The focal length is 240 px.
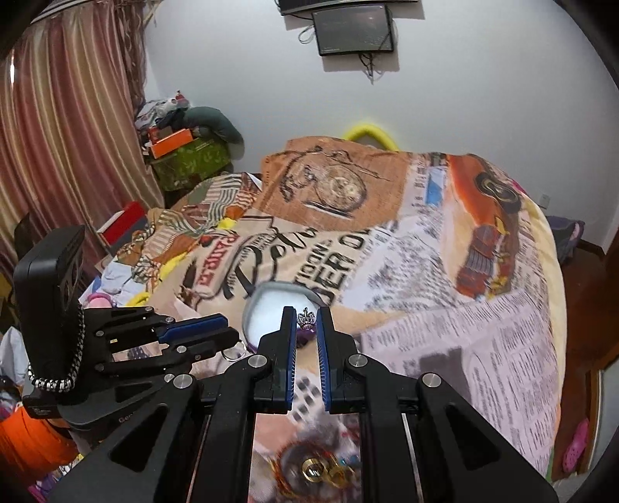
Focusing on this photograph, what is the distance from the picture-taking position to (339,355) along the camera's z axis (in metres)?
0.08

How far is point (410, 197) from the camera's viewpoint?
563mm

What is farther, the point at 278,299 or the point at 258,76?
the point at 258,76

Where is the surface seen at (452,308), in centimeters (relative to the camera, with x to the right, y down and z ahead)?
(18.4, 6.4, 24.5)

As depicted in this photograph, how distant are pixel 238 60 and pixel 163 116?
0.62 metres

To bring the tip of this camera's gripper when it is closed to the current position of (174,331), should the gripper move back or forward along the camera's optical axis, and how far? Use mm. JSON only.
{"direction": "forward", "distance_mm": 29}

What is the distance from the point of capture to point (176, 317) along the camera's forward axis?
1.088 ft

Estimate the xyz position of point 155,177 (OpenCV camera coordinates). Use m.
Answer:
(-1.125, -0.604, 1.518)

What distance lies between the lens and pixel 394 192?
0.57 metres

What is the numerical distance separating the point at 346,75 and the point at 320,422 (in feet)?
4.70

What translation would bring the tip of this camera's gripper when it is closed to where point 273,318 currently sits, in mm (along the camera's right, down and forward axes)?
(-36, 39, 154)

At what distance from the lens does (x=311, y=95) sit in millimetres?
1179

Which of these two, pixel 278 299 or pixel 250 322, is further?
pixel 278 299

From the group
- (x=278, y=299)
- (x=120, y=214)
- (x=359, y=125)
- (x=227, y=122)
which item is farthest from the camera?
(x=227, y=122)

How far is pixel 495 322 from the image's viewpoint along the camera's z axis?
8.46 inches

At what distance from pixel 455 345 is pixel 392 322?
0.08m

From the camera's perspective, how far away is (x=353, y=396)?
6.6 centimetres

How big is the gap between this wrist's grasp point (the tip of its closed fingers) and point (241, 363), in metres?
0.06

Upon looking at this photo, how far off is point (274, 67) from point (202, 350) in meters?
1.55

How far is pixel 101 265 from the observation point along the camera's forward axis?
983mm

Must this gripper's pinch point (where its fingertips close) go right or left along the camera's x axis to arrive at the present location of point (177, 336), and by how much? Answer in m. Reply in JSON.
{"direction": "left", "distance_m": 0.097}

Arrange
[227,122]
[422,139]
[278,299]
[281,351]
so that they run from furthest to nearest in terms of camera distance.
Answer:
[227,122]
[422,139]
[278,299]
[281,351]

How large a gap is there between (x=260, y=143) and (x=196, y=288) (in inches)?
58.09

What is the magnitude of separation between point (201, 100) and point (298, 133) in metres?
0.85

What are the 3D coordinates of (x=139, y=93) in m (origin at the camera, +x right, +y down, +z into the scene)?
(-1.387, -1.384, 1.321)

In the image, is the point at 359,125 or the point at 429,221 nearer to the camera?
the point at 429,221

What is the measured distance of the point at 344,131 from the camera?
49.97 inches
